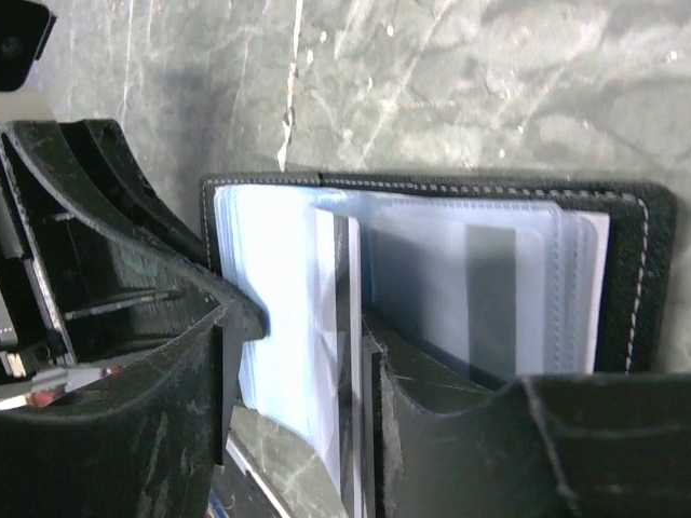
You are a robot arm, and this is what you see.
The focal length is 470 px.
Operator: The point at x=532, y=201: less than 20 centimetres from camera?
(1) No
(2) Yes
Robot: (2) Yes
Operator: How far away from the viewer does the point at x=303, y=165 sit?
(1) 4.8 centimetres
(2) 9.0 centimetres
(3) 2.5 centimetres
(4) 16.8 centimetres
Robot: (4) 16.8 centimetres
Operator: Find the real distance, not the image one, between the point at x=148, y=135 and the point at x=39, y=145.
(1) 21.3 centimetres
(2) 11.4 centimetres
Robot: (2) 11.4 centimetres
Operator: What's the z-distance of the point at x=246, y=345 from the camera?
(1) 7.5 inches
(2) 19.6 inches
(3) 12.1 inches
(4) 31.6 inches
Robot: (1) 7.5 inches
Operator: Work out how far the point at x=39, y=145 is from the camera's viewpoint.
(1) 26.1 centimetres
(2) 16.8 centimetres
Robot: (2) 16.8 centimetres
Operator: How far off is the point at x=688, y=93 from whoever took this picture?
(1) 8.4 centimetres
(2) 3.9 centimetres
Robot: (1) 8.4 centimetres
